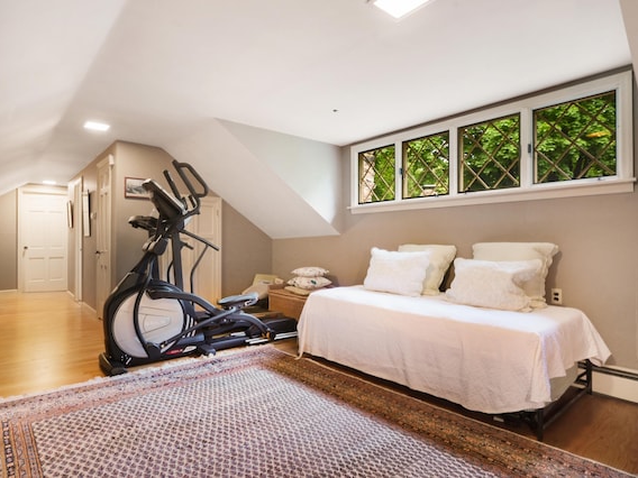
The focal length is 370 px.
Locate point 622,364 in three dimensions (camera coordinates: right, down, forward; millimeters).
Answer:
(2026, 837, 2548)

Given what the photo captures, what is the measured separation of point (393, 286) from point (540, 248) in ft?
3.74

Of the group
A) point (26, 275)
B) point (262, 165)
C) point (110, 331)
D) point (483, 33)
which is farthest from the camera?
point (26, 275)

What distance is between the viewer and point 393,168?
4.14 meters

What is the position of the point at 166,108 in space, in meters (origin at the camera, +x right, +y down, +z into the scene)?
(-1.40, -1.20, 3.32)

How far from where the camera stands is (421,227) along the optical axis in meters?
3.76

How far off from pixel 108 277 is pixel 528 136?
15.7 feet

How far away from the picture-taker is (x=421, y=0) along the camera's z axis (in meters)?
1.85

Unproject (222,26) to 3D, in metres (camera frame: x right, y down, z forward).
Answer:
(-0.54, -1.20, 2.05)

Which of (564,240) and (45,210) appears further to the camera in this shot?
(45,210)

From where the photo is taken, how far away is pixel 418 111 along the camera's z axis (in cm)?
341

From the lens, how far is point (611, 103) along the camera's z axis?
2.69m

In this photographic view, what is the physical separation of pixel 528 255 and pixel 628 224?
2.01ft

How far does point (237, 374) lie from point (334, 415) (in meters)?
0.94

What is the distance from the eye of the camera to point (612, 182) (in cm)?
257

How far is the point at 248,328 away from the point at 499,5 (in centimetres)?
315

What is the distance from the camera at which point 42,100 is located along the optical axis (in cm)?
285

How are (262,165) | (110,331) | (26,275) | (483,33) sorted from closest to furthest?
(483,33), (110,331), (262,165), (26,275)

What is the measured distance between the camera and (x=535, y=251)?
276cm

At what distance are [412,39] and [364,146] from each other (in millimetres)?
2169

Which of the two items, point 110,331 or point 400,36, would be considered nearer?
point 400,36

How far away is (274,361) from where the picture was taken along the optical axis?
122 inches

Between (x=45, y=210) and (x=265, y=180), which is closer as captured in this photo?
(x=265, y=180)
